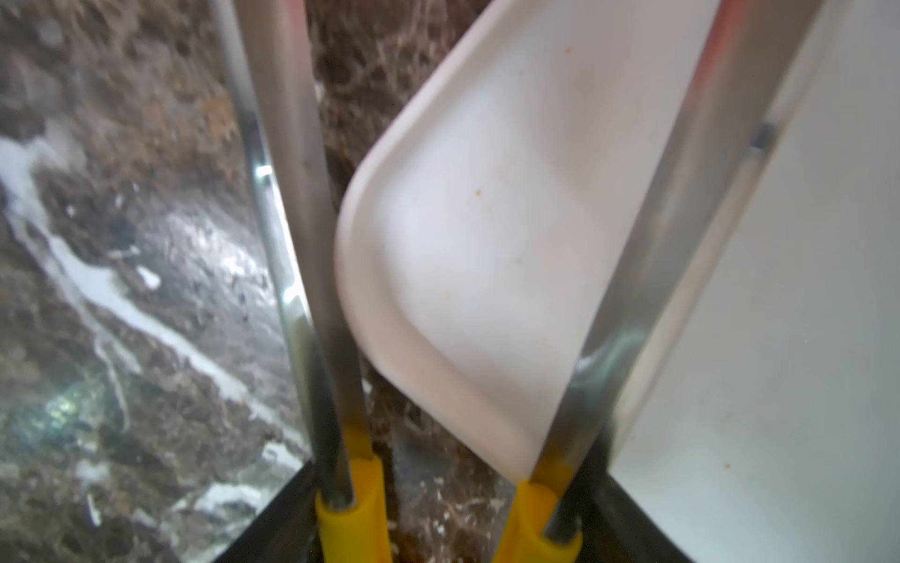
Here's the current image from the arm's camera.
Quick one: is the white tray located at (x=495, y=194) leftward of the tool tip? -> no
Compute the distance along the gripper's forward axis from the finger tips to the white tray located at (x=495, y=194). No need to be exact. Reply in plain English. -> The white tray located at (x=495, y=194) is 2 centimeters ahead.
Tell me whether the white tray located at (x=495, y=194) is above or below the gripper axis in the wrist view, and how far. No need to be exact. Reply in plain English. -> Roughly 7 centimeters up.
